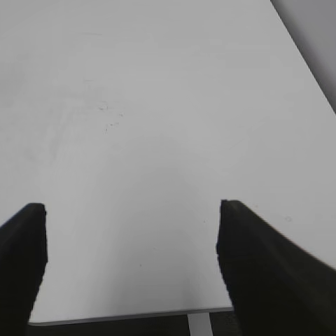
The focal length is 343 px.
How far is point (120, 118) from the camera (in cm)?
46.1
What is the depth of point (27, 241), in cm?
10.0
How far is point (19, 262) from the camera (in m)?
0.094
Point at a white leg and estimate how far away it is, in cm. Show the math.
Position in the image: (199, 325)
Edges: (189, 326), (211, 323)
Size in pixels = √((211 - 189)² + (326 - 323)²) = 22 px
True size ≈ 2.0 cm
Distance from the camera = focal length × true size / size in pixels = 343 × 2.0 / 22 = 31.2 cm
